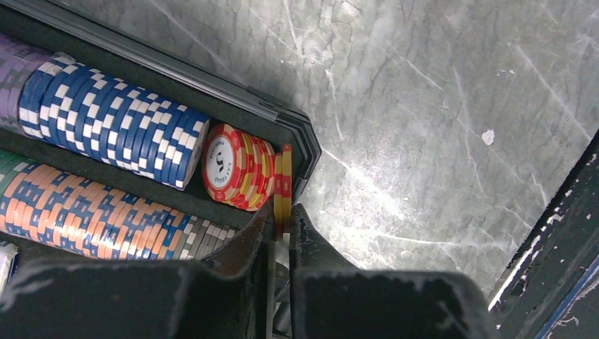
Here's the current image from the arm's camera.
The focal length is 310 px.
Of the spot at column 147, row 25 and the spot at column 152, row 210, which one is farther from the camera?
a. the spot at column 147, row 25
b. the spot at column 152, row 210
a
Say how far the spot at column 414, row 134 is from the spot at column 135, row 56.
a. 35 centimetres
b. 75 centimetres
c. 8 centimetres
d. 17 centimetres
d
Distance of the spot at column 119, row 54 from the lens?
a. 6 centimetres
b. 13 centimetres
b
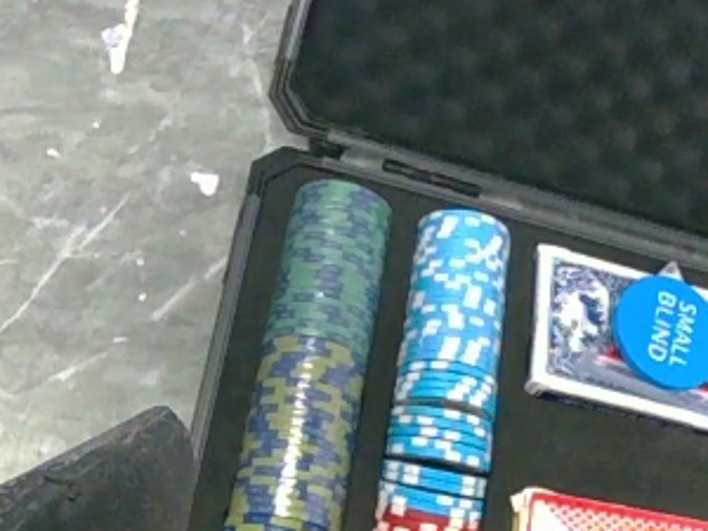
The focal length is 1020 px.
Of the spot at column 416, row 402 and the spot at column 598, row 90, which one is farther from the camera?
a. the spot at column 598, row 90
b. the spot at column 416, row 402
a
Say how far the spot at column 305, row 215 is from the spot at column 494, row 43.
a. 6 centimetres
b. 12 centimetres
b
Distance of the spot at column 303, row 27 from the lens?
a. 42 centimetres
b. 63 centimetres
a
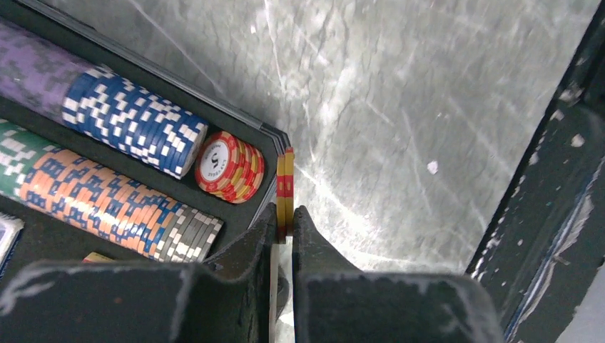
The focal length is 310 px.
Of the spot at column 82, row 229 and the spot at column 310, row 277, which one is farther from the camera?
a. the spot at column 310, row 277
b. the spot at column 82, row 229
b
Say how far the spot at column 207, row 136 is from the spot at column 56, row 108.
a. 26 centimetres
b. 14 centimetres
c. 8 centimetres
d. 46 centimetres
c
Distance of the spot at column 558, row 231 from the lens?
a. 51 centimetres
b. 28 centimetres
b
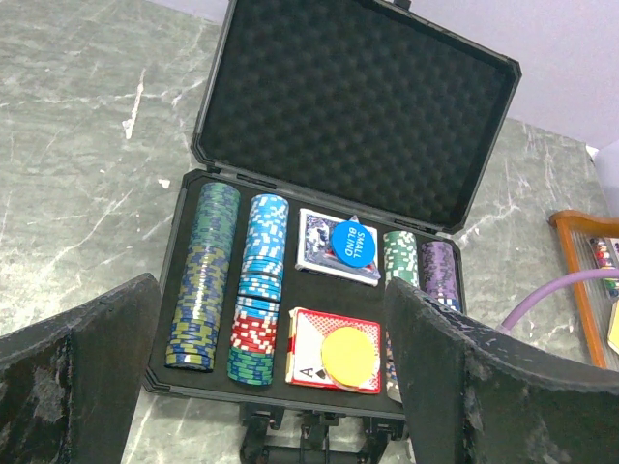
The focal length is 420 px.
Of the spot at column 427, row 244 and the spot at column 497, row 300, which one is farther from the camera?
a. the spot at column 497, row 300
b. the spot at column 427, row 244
a
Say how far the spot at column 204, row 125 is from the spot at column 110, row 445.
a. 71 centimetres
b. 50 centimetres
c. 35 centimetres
c
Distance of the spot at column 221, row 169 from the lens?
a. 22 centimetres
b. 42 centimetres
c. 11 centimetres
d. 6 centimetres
b
